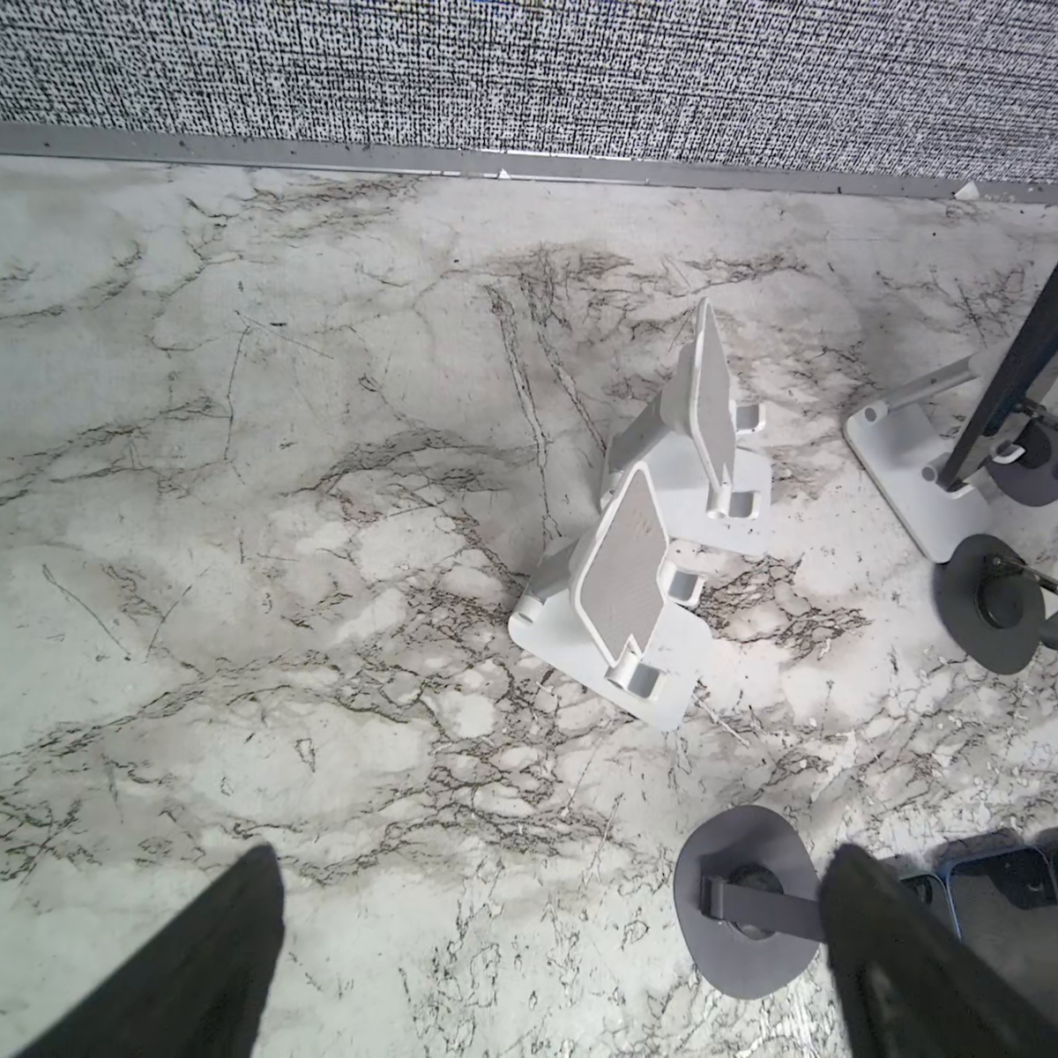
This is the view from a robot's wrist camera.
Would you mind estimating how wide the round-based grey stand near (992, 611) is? approximately 8.0 cm
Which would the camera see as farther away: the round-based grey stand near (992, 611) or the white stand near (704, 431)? the round-based grey stand
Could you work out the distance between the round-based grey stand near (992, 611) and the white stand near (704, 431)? approximately 26.5 cm
